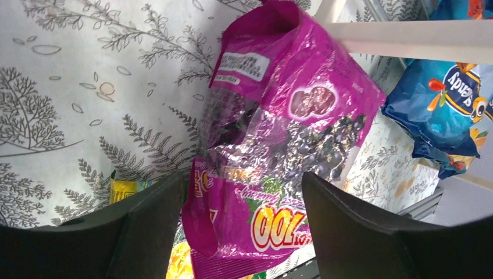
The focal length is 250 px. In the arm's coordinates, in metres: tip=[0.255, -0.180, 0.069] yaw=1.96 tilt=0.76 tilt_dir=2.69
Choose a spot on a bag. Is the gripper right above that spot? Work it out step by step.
Bag: at (295, 101)
Where the gripper would land: (241, 172)
Error right in the image ≈ 0.033 m
Error up in the image ≈ 0.041 m
Image right, in the arm's axes = (cos(yaw), sin(yaw)) = (cos(1.96), sin(1.96)) = (-0.379, 0.925)
Image up, in the arm's axes = (-sin(yaw), cos(yaw)) = (-0.925, -0.379)
Move = error right × image right + error up × image up = 0.033 × (-0.379, 0.925) + 0.041 × (-0.925, -0.379) = (-0.050, 0.015) m
New position = tip + move = (0.255, -0.180) + (-0.050, 0.015) = (0.205, -0.165) m
Distance to move = √((-0.050)² + 0.015²) = 0.052 m
Lined up (within 0.02 m)? 0.052 ≥ 0.02, so no
